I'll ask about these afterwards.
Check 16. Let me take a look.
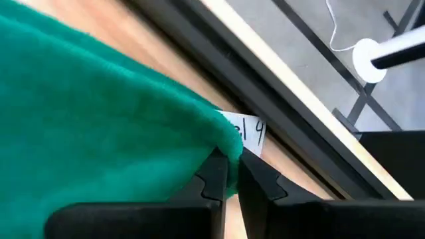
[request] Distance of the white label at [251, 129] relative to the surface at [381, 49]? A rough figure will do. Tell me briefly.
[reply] Roughly 172 cm.
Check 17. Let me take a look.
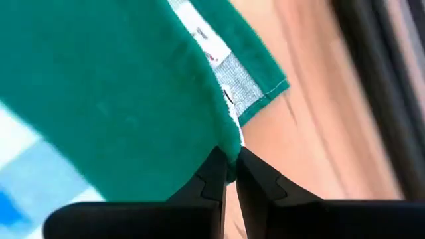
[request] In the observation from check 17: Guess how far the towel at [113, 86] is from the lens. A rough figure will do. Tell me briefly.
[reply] Close to 13 cm.
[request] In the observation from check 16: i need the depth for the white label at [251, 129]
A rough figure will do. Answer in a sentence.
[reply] It's 12 cm away.
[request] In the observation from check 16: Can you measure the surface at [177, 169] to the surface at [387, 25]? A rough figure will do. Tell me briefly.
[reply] Just about 201 cm.
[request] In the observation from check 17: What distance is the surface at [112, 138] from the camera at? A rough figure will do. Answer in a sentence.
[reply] I'd estimate 14 cm.
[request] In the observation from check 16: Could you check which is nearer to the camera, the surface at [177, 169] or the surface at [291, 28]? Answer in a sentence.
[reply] The surface at [177, 169] is closer to the camera.
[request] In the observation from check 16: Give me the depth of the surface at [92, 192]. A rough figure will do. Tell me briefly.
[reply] Looks like 10 cm.
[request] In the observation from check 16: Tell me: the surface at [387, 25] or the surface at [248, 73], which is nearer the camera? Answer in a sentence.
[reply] I'd say the surface at [248, 73].
